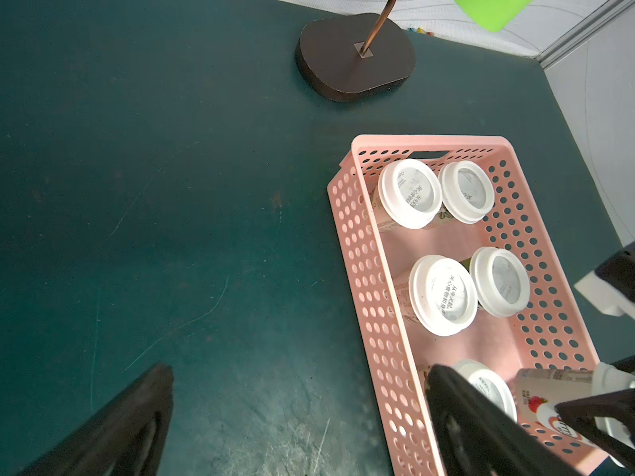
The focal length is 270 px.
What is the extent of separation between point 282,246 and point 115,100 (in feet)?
0.737

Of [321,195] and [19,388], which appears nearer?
[19,388]

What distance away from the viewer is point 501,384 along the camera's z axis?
0.261m

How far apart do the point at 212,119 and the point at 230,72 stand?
0.232 ft

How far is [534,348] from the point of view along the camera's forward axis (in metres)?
0.368

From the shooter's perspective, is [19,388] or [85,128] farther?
[85,128]

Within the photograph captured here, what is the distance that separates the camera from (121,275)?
0.228 m

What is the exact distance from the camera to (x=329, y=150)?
35.0 centimetres

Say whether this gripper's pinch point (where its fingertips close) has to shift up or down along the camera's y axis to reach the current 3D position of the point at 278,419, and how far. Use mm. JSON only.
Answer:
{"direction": "down", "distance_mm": 111}

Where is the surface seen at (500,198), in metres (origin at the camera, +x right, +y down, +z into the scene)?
(0.248, -0.050, 0.378)

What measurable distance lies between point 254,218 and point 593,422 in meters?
0.355

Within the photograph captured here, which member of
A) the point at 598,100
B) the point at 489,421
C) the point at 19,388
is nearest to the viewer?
the point at 489,421

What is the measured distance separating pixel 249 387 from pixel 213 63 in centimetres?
34.3

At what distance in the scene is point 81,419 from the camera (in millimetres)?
197

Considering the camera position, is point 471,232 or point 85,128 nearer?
point 85,128

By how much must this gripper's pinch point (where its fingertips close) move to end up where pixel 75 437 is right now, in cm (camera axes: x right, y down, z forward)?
(-5.2, -0.3, -3.5)

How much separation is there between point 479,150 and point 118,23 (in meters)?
0.458

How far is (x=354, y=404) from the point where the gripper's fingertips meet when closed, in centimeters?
22.2

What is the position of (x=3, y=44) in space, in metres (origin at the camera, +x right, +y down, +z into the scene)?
(-0.302, -0.174, 0.232)

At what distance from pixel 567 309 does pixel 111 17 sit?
611 mm

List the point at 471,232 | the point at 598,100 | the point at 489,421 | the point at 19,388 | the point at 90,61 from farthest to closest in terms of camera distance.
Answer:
the point at 598,100, the point at 471,232, the point at 90,61, the point at 19,388, the point at 489,421

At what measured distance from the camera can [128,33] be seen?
28.3 cm

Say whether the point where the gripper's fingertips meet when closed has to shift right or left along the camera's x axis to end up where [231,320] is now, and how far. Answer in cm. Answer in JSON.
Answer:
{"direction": "left", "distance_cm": 7.8}

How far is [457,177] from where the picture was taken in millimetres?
316

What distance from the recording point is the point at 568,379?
289 millimetres

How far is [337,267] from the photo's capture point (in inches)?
12.32

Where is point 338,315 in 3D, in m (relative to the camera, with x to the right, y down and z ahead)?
(0.022, 0.080, 0.299)
